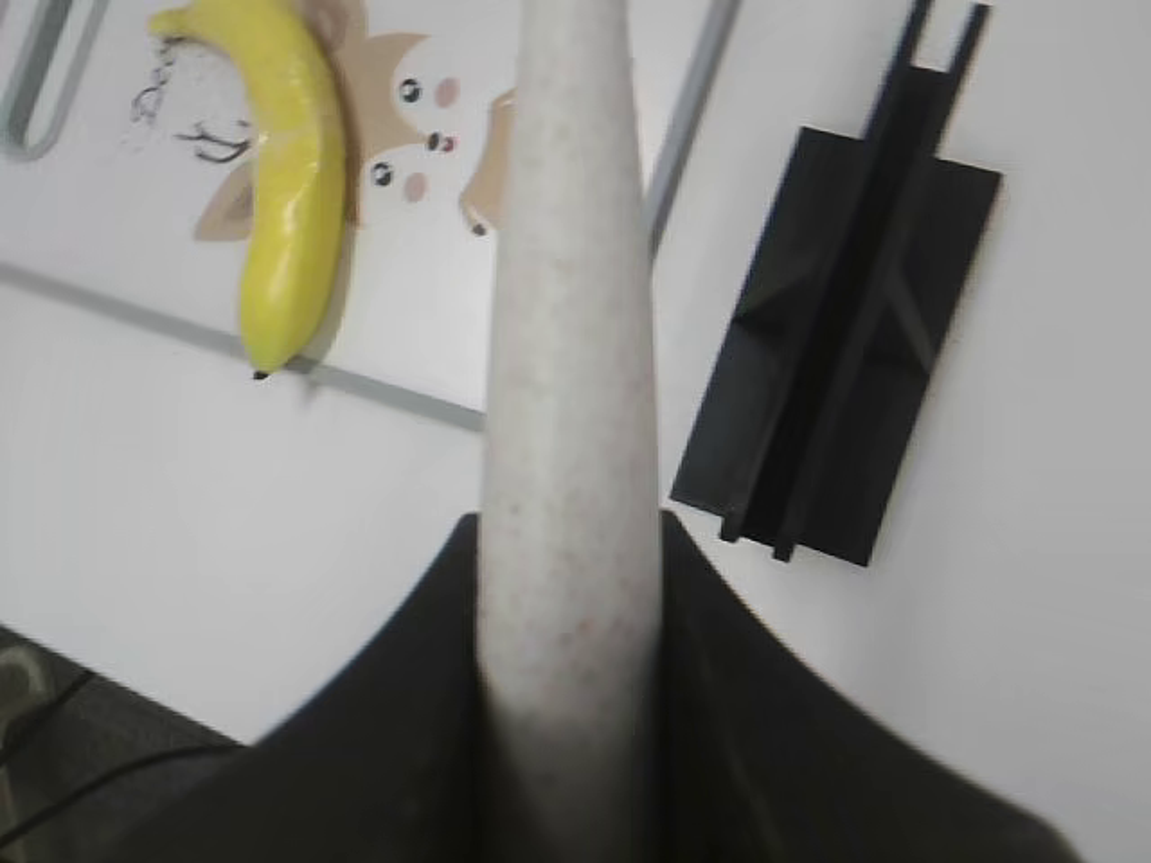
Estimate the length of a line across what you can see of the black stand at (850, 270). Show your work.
Physical size: about 7.6 cm
Edge pixels: (761, 240), (954, 307)
Size in the image = sqrt((954 - 761)^2 + (307 - 240)^2) = 204 px
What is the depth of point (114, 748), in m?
1.247
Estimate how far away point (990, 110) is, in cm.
33.4
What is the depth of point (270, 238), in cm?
36.1
